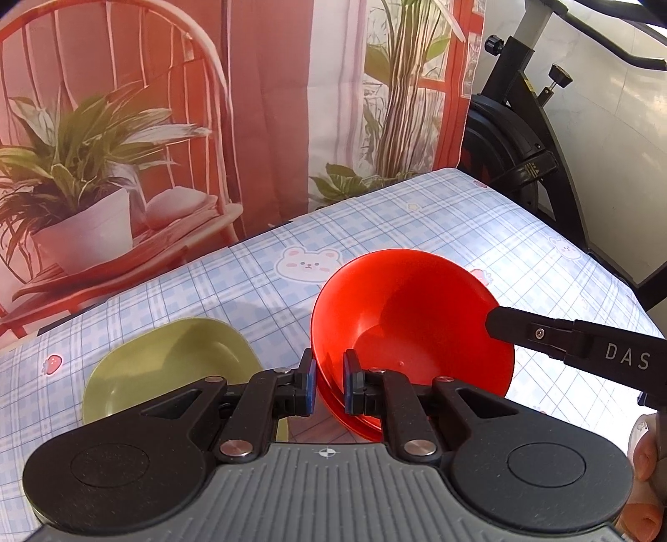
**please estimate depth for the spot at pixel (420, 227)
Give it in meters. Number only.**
0.337

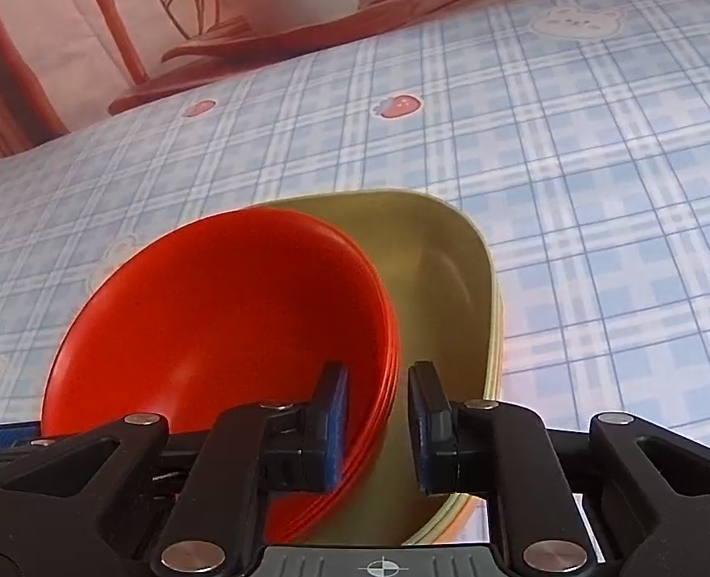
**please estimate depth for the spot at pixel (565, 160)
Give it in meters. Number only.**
0.290

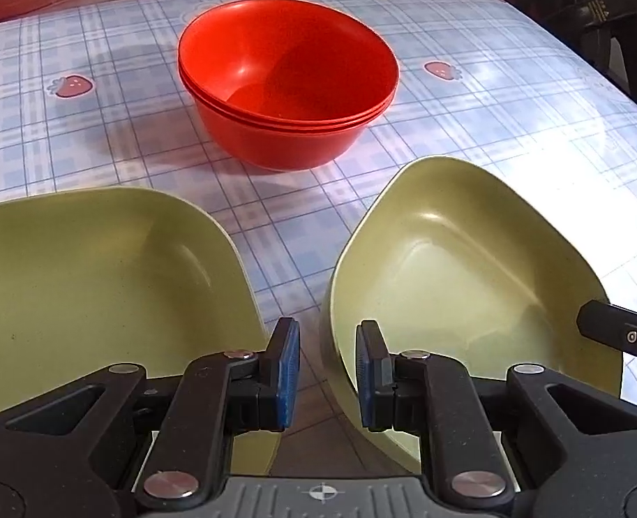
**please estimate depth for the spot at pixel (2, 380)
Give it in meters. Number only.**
0.172

